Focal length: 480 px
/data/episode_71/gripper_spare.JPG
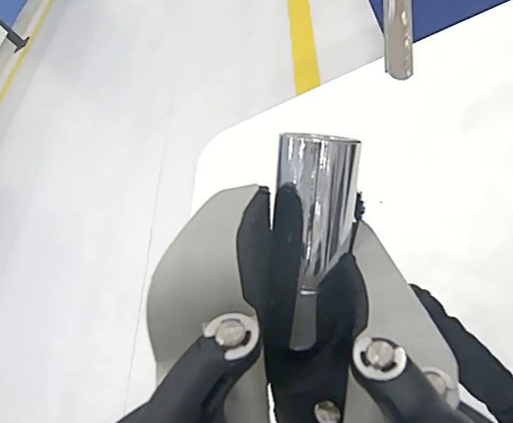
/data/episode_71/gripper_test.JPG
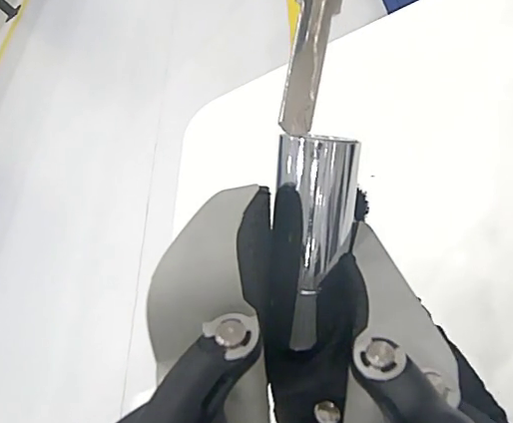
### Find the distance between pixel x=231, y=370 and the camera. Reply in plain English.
0.08 m.

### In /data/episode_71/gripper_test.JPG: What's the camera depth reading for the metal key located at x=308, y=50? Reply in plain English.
About 0.11 m from the camera.

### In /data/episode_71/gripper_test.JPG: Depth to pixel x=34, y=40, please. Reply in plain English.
The depth is 3.47 m.

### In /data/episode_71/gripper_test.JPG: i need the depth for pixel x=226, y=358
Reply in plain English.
Depth: 0.08 m.

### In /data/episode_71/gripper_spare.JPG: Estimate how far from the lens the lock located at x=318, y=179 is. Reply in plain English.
Roughly 0.11 m from the viewpoint.

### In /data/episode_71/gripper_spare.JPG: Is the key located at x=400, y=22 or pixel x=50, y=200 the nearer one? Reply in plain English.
Closer: the key located at x=400, y=22

